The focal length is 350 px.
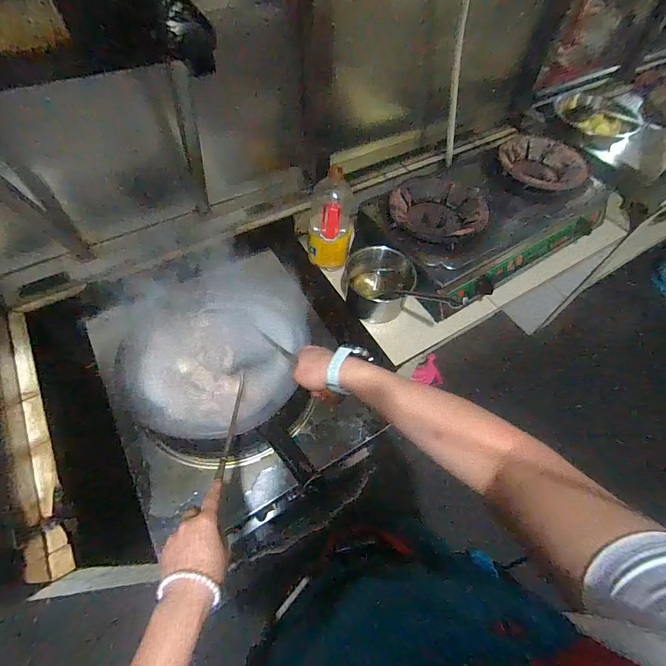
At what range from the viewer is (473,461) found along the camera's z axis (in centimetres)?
34.5

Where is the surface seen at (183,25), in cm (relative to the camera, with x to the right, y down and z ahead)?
(-32.2, -66.2, 75.9)

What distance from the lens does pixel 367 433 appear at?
2.432 ft

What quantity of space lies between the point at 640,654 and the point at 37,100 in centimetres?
106.6

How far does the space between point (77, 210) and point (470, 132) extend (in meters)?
1.206

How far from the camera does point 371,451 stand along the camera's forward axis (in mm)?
933

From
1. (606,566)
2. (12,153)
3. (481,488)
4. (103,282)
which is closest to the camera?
(606,566)

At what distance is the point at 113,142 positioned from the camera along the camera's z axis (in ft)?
2.697

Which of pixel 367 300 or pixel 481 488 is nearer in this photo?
pixel 481 488

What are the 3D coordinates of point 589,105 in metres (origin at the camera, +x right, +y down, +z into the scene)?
(0.863, -0.765, 1.187)

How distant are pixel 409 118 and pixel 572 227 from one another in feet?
1.870

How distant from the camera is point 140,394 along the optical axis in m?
0.677

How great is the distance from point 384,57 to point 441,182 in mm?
338

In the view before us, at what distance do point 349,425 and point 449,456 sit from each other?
402mm

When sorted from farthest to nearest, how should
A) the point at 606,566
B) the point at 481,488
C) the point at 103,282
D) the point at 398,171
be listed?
1. the point at 398,171
2. the point at 103,282
3. the point at 481,488
4. the point at 606,566

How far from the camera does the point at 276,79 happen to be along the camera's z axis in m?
0.892

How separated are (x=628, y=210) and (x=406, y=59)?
0.827 metres

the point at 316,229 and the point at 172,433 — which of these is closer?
the point at 172,433

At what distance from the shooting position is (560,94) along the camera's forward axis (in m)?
1.200

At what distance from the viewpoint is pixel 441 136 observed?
43.29 inches

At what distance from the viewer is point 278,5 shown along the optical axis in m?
0.786

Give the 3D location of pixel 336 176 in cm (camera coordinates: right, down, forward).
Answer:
(0.8, -35.6, 80.4)

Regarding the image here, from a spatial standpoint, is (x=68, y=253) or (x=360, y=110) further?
(x=360, y=110)
